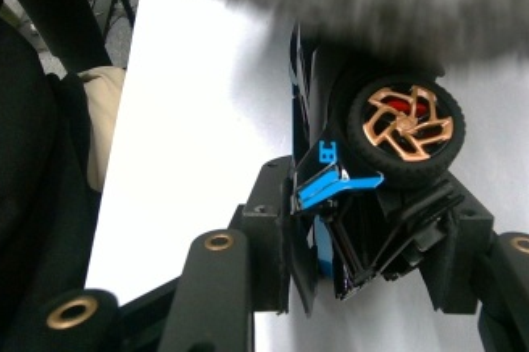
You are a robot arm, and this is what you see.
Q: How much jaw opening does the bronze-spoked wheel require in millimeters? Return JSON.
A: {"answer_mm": 23}
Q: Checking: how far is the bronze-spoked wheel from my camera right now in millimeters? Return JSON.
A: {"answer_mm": 70}
